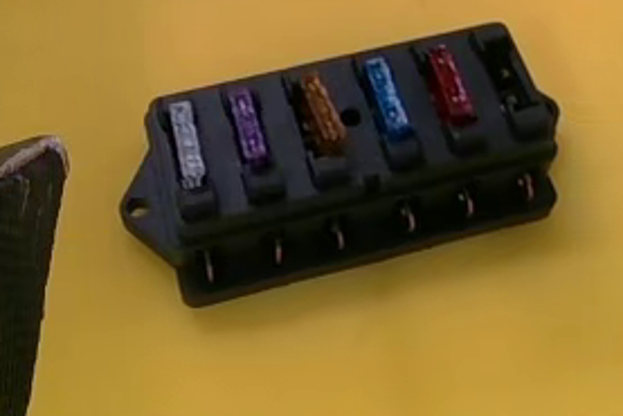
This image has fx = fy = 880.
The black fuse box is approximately 1.9 in in width.
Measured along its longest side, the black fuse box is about 4.2 in.
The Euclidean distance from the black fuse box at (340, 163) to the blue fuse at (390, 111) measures 0.7 in.
